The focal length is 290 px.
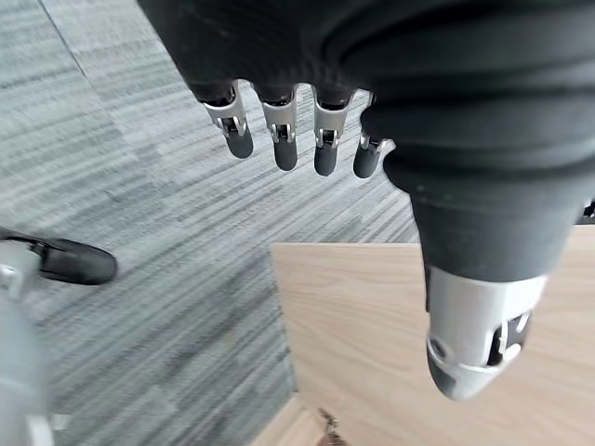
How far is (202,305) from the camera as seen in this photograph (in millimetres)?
611

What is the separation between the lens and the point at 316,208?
2.646 ft

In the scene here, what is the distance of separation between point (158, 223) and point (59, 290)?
187 mm

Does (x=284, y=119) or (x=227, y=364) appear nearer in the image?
(x=284, y=119)

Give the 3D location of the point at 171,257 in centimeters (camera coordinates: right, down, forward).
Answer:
(-26.6, 3.8, 58.0)

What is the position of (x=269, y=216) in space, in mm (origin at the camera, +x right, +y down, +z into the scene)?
(-89, -57, 717)

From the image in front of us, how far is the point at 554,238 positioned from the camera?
0.183ft

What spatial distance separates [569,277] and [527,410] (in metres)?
0.158

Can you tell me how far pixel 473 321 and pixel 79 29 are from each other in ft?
2.392

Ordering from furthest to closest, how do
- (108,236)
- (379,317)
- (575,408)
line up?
(108,236), (379,317), (575,408)

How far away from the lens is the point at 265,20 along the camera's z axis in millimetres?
60

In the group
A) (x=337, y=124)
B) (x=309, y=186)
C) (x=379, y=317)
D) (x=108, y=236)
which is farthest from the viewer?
(x=309, y=186)

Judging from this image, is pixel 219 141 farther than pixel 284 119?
Yes

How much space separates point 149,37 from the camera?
575mm

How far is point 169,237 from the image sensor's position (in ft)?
1.901

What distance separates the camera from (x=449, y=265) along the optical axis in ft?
0.218

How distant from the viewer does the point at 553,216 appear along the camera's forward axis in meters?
0.053

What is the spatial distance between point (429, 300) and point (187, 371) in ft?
2.071

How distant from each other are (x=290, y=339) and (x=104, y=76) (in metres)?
0.638

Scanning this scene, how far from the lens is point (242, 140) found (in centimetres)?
16.4

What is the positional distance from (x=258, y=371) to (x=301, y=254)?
32.7 centimetres

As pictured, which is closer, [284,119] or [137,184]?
[284,119]

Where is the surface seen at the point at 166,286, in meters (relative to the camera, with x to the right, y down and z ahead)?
(-0.272, 0.094, 0.573)
